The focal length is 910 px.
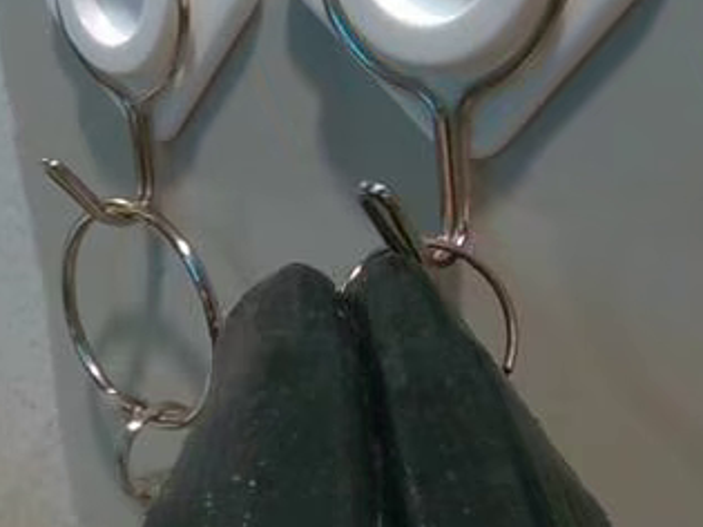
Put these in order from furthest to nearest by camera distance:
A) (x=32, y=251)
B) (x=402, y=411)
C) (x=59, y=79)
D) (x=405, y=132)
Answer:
1. (x=32, y=251)
2. (x=59, y=79)
3. (x=405, y=132)
4. (x=402, y=411)

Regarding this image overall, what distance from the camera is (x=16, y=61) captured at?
184 millimetres

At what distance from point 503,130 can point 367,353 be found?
0.04 meters

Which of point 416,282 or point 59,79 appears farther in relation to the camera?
point 59,79

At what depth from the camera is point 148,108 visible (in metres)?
0.16

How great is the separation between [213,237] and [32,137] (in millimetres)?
59

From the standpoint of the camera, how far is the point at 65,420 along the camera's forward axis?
0.21m

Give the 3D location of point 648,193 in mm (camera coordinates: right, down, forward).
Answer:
(34, -8, 106)

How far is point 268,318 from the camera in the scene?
8.3 centimetres

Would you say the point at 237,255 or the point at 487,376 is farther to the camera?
the point at 237,255

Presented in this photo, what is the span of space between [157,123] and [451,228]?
0.202ft

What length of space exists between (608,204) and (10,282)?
152 mm

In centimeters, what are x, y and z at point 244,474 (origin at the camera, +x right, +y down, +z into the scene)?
(-0.8, 1.5, 6.3)

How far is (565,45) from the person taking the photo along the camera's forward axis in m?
0.11

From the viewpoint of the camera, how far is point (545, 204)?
114 millimetres

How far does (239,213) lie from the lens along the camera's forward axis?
0.15 meters

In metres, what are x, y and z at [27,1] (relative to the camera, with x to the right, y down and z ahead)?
(-0.065, -0.053, 0.176)

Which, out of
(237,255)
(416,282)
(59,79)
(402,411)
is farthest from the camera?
(59,79)

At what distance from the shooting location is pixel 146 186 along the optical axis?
0.534ft

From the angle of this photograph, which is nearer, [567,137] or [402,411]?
[402,411]

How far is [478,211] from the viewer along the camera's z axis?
119 millimetres

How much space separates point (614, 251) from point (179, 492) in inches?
2.58

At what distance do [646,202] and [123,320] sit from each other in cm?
11.0
